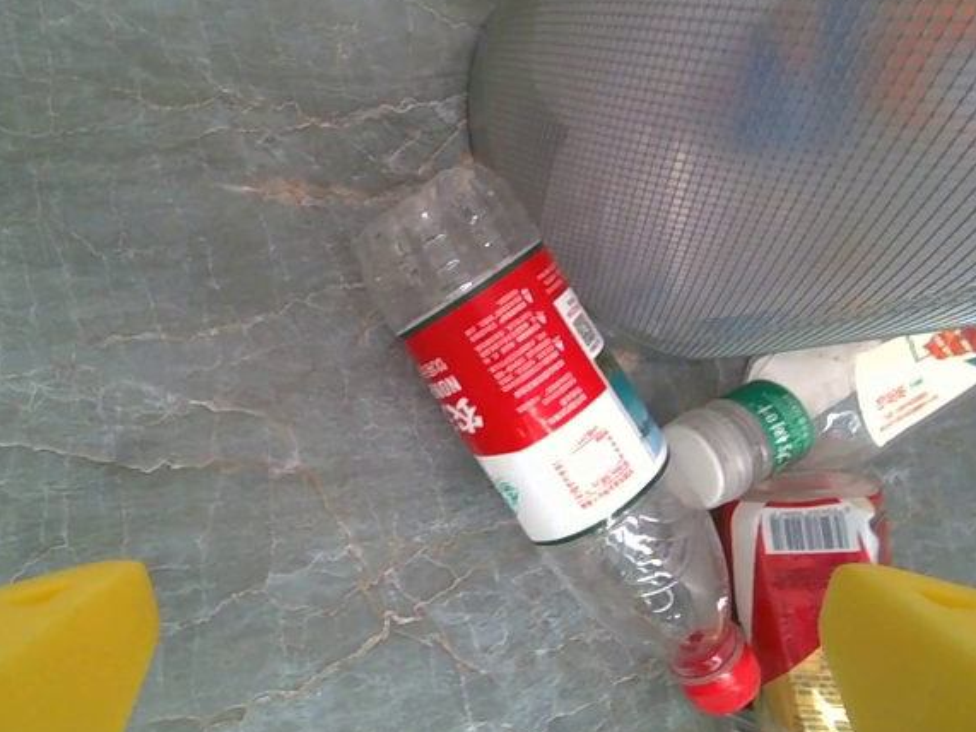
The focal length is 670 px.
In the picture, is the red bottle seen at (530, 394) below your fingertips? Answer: No.
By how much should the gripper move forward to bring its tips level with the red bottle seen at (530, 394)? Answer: Looks like 12.3 centimeters.
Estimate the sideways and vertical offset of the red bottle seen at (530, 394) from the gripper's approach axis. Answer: The gripper should go 1.4 centimeters right and 3.9 centimeters down.
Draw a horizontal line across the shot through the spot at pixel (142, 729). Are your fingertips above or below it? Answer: In the shot, the fingertips are above the spot at pixel (142, 729).
